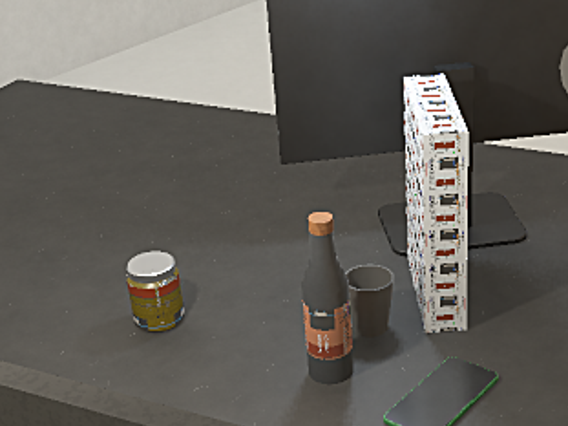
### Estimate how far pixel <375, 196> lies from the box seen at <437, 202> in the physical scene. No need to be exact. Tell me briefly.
Close to 0.5m.

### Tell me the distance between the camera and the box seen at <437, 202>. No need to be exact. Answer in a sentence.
It's roughly 1.4m from the lens.

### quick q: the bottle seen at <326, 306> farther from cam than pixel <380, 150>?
no

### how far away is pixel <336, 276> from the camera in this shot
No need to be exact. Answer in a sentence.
I'd estimate 1.3m.

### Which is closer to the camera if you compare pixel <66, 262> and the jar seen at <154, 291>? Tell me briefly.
The jar seen at <154, 291>, by the look of it.

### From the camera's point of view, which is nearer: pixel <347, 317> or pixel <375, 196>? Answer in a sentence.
Pixel <347, 317> is closest.

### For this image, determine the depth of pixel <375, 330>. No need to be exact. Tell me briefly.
Close to 1.4m.

